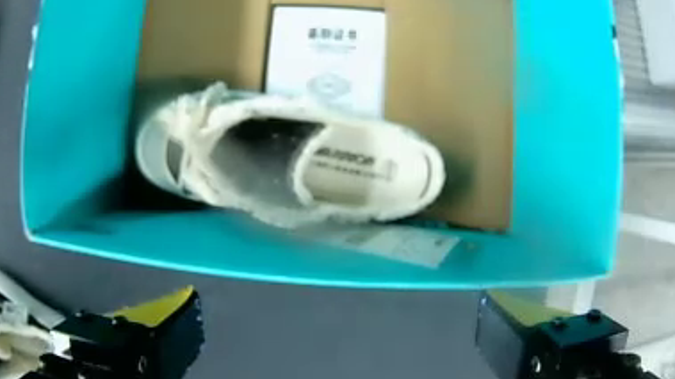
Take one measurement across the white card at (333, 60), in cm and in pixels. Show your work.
Actual size ≈ 11.1 cm
Edge pixels: (268, 56), (385, 64)
Apparent size = √((385 − 268)² + (64 − 56)²) = 117 px
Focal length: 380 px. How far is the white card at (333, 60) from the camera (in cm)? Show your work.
Distance = focal length × actual size / apparent size = 380 × 11.1 / 117 = 36.1 cm
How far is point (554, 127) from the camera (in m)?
0.28
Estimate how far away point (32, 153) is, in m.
0.20
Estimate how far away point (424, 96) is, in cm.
34.4
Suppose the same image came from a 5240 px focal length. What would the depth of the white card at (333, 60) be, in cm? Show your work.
Distance = focal length × actual size / apparent size = 5240 × 11.1 / 117 = 497.1 cm
